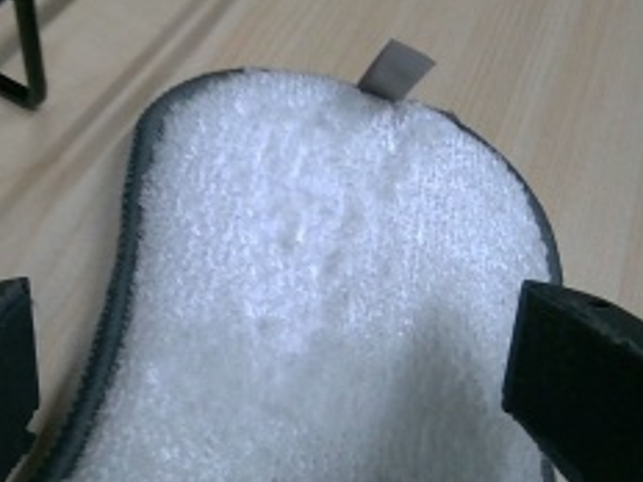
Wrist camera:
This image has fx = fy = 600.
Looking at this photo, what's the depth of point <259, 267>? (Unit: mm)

Around 125 millimetres.

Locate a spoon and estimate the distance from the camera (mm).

Not in this picture.

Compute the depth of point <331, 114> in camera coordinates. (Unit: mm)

Around 154 millimetres.

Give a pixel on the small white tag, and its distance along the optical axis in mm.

<397, 70>, 161 millimetres

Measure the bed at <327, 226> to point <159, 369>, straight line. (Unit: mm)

Not in frame.

